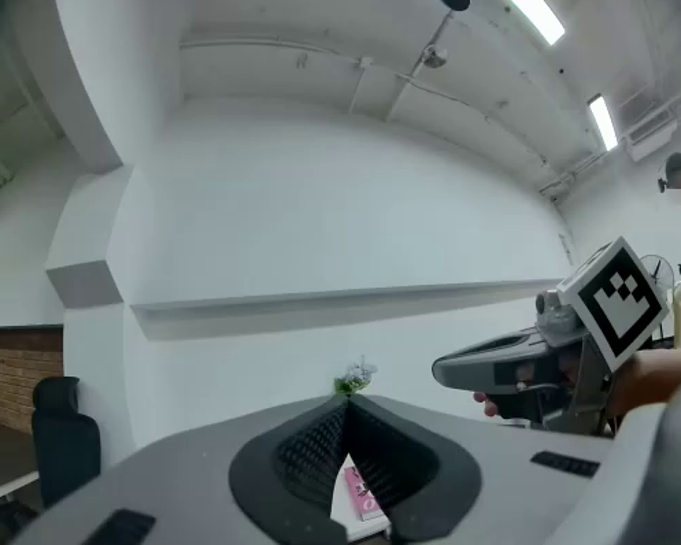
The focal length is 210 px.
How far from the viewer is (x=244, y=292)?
0.801m

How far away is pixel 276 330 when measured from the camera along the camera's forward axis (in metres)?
0.935

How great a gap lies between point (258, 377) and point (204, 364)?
25.5 cm

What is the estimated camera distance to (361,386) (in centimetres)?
77.8

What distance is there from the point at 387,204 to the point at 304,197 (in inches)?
18.82

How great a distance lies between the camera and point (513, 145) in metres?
1.788

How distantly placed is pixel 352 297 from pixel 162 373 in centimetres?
101.7

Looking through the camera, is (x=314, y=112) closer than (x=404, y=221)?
No

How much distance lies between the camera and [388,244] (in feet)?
3.551

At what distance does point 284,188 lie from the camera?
3.433 ft

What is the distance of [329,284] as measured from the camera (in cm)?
91.2

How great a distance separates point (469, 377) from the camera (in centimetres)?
14.5

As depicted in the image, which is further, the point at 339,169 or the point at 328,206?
the point at 339,169

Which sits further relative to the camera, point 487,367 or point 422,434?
point 487,367

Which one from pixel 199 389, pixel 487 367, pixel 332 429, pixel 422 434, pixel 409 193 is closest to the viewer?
pixel 422 434

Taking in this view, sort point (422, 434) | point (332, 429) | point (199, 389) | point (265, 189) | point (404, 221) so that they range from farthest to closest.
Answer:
1. point (404, 221)
2. point (265, 189)
3. point (199, 389)
4. point (332, 429)
5. point (422, 434)

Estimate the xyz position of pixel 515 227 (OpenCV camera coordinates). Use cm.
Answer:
(167.2, -46.9, 162.1)

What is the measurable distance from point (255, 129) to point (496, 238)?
6.349 feet

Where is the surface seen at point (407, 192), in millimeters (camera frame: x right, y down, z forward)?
(435, -533, 1291)

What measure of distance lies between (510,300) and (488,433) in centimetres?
204.1

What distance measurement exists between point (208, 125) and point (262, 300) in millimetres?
1251

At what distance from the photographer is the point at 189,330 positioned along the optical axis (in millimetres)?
823

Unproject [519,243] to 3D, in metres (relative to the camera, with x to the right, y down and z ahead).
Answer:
(1.648, -0.312, 1.549)
